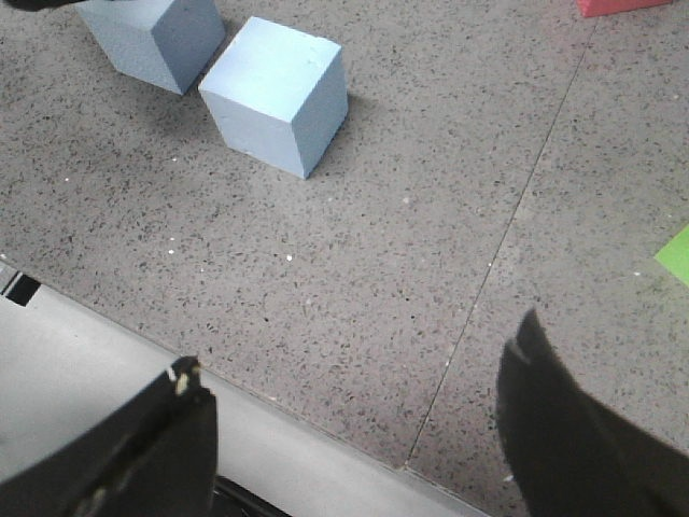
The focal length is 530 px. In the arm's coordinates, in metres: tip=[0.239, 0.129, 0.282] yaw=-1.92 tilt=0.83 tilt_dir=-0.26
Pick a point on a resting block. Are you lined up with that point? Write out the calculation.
Resting block: at (273, 92)
Spot straight below the gripper: (388, 463)
Error right in the picture ≈ -0.050 m
Error up in the picture ≈ 0.185 m
Picture right, in the arm's axes = (cos(yaw), sin(yaw)) = (cos(-1.92), sin(-1.92)) = (-0.342, -0.940)
Picture up, in the arm's axes = (-sin(yaw), cos(yaw)) = (0.940, -0.342)
Move = error right × picture right + error up × picture up = -0.050 × (-0.342, -0.940) + 0.185 × (0.940, -0.342) = (0.191, -0.016) m
New position = tip + move = (0.239, 0.129) + (0.191, -0.016) = (0.430, 0.113) m
Length of the move = √(0.191² + (-0.016)²) = 0.192 m
Lined up (within 0.02 m)? 0.192 ≥ 0.02, so no
